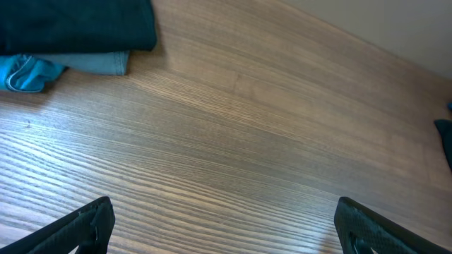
* **the black garment seen at (46, 25) in-plane TCP correction:** left by 21 cm, up by 6 cm
* **the black garment seen at (46, 25) forward offset from the gripper tips along the approach axis:** 21 cm
